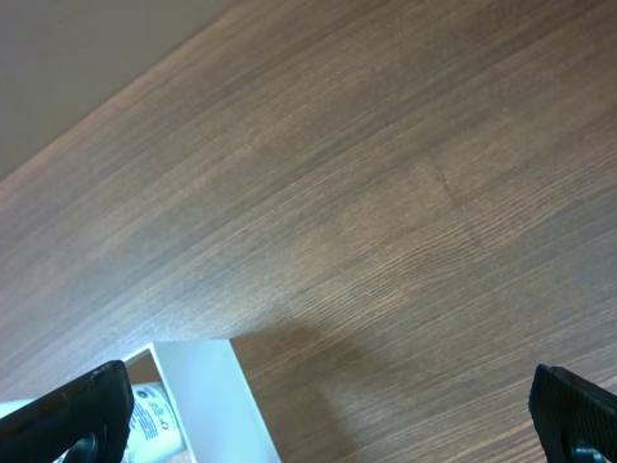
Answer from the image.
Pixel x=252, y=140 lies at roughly 0.433 metres from the camera.
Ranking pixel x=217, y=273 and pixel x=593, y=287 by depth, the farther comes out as pixel x=217, y=273.
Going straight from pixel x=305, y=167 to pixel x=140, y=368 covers 0.221 metres.
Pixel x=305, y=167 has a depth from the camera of 0.405 metres.
